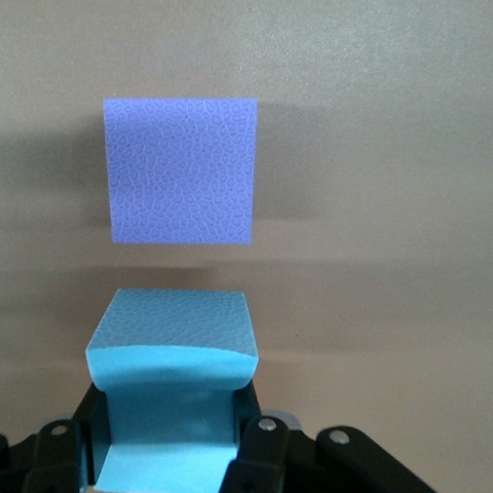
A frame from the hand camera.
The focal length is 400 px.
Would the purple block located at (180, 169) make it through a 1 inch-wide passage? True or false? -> False.
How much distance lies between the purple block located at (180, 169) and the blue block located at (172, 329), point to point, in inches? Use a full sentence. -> The estimated distance from the blue block located at (172, 329) to the purple block located at (180, 169) is 2.4 inches.
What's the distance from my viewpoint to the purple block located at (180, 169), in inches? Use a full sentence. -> From the viewpoint of this photo, the purple block located at (180, 169) is 6.1 inches away.
